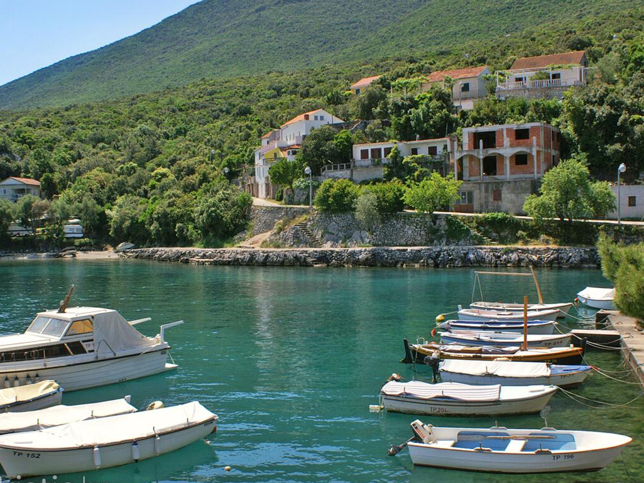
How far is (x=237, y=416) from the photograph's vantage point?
71.3 ft

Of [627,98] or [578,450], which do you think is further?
[627,98]

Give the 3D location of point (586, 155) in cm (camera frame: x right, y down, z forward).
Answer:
(2973, -967, 7430)

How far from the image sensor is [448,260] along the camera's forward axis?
6882 centimetres

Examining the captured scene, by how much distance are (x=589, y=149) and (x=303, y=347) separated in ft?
181

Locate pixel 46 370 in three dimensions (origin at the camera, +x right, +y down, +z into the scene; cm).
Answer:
(-977, 460, 2327)

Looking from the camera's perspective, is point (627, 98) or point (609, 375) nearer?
point (609, 375)

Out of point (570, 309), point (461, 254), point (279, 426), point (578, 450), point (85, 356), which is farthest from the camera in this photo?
point (461, 254)

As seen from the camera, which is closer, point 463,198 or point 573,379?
point 573,379

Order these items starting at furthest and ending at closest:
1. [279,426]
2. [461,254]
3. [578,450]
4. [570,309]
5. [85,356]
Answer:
[461,254], [570,309], [85,356], [279,426], [578,450]

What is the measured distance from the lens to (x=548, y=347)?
27824mm

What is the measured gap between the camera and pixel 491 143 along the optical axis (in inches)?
2997

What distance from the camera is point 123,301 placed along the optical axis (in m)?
49.1

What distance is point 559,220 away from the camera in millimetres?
68306

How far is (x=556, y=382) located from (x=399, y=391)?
617 cm

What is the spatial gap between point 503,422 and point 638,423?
3.94 metres

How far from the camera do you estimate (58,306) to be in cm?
4584

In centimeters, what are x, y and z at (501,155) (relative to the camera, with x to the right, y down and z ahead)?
(2033, -973, 7474)

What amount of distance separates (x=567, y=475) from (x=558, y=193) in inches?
2089

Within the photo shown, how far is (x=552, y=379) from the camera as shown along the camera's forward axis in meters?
23.2

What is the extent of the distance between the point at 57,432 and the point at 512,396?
13315 mm

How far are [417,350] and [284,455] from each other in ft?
34.1

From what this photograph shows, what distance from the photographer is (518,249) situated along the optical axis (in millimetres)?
66745
